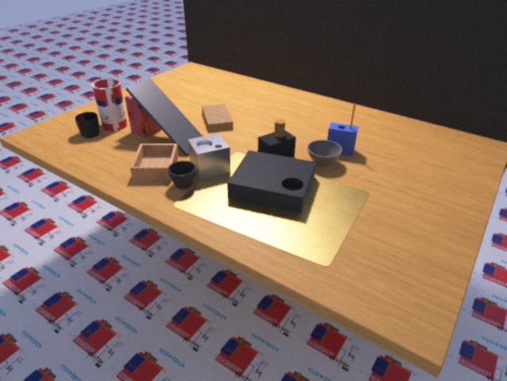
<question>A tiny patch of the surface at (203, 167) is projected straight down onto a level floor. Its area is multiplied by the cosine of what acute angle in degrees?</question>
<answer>90</answer>
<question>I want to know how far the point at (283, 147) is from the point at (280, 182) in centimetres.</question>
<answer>16.6</answer>
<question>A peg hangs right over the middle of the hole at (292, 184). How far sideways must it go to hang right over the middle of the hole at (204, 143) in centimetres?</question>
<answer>24.2</answer>
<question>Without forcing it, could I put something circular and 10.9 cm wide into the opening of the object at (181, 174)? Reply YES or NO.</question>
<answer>NO</answer>
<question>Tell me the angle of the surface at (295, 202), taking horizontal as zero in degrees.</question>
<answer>90</answer>
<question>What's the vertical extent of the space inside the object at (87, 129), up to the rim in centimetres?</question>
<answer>5.3</answer>
